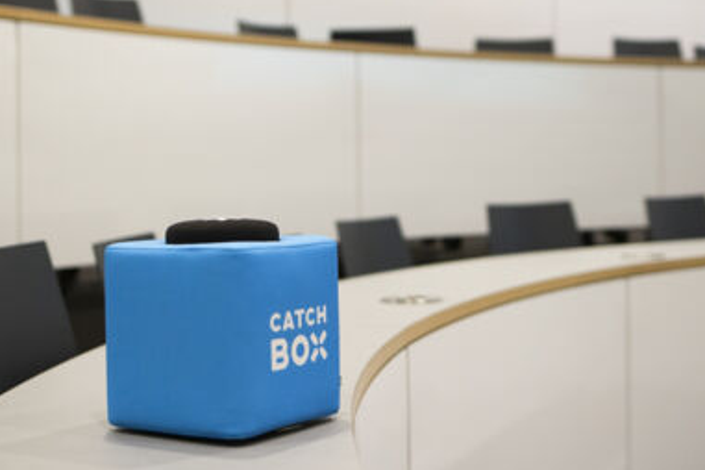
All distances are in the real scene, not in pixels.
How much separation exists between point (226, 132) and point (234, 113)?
0.07 m

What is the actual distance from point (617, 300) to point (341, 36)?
2729 mm

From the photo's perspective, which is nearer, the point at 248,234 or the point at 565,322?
the point at 248,234

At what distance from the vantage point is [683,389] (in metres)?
2.76

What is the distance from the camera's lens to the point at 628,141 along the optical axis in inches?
181

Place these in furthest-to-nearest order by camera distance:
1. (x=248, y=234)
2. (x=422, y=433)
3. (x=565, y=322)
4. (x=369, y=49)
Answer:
(x=369, y=49) → (x=565, y=322) → (x=422, y=433) → (x=248, y=234)

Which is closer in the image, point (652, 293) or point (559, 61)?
point (652, 293)

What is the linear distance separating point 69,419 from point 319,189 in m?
2.67

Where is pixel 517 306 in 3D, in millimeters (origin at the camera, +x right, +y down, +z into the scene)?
(340, 146, 2223)

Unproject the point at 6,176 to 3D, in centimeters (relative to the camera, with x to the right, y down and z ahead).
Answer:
(-87, -15, 271)

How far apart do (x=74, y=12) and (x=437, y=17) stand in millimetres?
2313

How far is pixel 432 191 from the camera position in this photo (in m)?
4.15

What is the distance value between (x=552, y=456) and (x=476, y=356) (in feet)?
1.41

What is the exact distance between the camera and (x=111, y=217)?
10.1 ft

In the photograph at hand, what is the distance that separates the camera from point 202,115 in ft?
11.1

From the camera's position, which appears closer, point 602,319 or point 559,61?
point 602,319

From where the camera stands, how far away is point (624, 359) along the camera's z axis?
260 centimetres

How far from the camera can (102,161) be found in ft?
9.95

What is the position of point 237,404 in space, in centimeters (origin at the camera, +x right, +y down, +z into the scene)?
(-10, 15, 97)

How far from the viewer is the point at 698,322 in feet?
9.15

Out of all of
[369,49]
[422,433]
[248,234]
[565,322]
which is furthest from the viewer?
[369,49]

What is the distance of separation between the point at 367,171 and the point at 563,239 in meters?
0.82

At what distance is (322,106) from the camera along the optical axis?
12.4 ft
